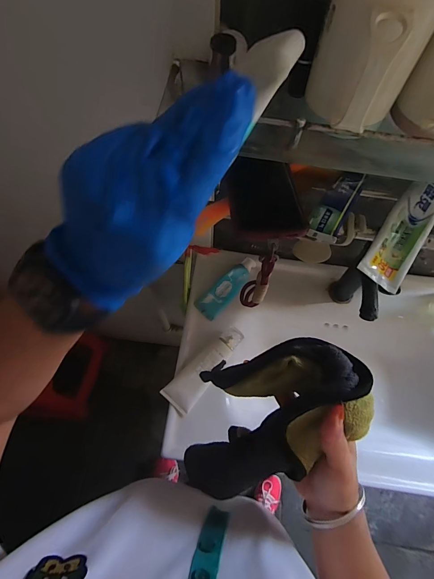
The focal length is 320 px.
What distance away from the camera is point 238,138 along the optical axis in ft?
0.511

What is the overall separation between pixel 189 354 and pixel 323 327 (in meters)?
0.279

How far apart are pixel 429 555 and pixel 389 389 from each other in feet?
3.137

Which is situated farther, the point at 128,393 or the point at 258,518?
the point at 128,393

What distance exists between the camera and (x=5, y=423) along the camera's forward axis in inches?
11.33

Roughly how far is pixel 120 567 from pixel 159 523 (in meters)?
0.051

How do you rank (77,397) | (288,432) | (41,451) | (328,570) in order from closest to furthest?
(288,432), (328,570), (41,451), (77,397)

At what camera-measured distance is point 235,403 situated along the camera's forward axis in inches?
22.22

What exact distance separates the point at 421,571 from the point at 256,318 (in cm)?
119.6

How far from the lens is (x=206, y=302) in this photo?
615 mm

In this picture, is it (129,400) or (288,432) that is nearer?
(288,432)

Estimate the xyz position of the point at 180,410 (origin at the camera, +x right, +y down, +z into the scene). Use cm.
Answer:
(-6.3, 20.8, 54.4)

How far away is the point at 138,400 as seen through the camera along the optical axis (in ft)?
4.363

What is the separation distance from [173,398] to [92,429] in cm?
87.9

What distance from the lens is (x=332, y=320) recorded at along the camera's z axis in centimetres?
64.4

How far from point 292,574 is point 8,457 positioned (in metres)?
1.114

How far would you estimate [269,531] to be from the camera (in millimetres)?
295

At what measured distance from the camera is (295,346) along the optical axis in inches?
11.61

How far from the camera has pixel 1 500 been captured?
995mm

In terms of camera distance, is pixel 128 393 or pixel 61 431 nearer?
pixel 61 431

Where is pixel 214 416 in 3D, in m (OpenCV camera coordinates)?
(-0.005, 0.222, 0.555)

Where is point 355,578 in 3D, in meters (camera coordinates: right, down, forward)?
(0.127, 0.264, 0.289)

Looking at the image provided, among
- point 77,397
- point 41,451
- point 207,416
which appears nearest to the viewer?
point 207,416
